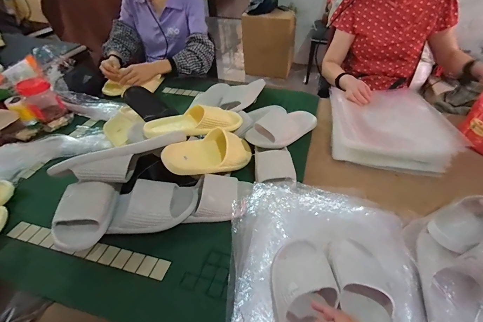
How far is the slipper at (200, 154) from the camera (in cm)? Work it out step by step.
Opposite edges: (160, 156), (250, 147)
True size parallel to the image plane ≈ 23.0 cm
Apparent size = √((250 - 160)² + (156 - 147)²) = 90 px
Focal length ≈ 250 px
Depth = focal length × true size / apparent size = 250 × 23.0 / 90 = 63.9 cm
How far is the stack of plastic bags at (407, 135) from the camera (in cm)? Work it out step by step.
Opposite edges: (331, 138), (468, 141)
True size parallel to the image plane ≈ 44.1 cm
Apparent size = √((468 - 331)² + (141 - 138)²) = 137 px
Depth = focal length × true size / apparent size = 250 × 44.1 / 137 = 80.5 cm
